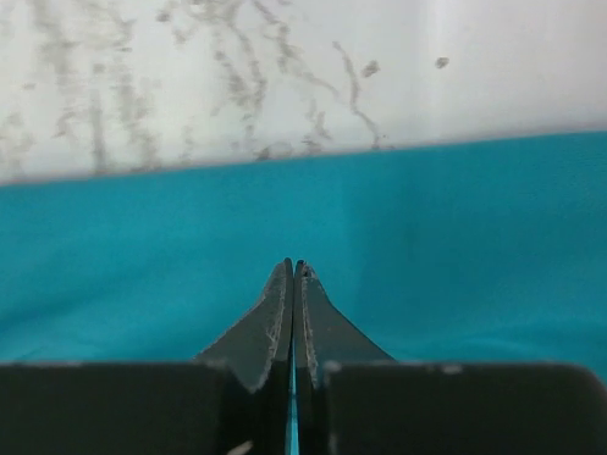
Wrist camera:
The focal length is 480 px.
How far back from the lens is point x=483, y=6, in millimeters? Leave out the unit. 177
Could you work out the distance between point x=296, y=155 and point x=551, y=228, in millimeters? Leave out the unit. 101
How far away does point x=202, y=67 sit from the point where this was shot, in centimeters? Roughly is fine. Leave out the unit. 20
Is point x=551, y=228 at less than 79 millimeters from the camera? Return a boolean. false
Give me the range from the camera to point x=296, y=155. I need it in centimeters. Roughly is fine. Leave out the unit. 20
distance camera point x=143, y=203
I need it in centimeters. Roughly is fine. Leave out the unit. 21
